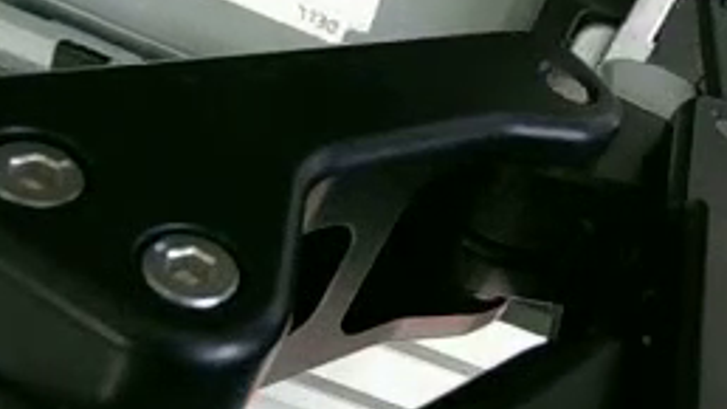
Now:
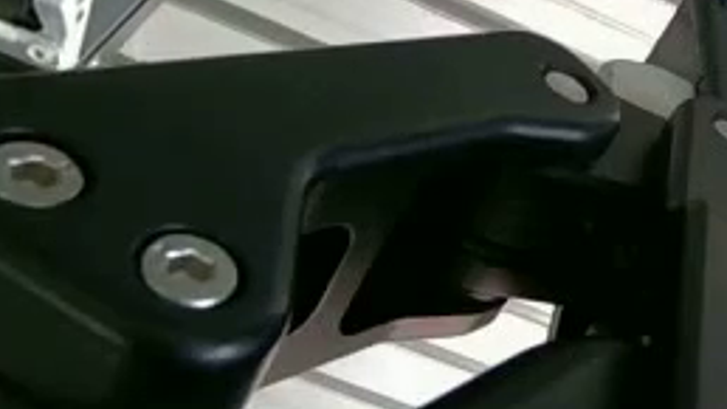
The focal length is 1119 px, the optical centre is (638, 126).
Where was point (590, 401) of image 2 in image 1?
on the gripper
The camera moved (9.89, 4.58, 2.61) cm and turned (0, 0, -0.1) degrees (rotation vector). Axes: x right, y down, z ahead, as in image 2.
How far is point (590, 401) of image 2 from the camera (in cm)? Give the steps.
Same point in image 1: it moves with the camera, so can't triangulate
Depth ~ 8.3 cm
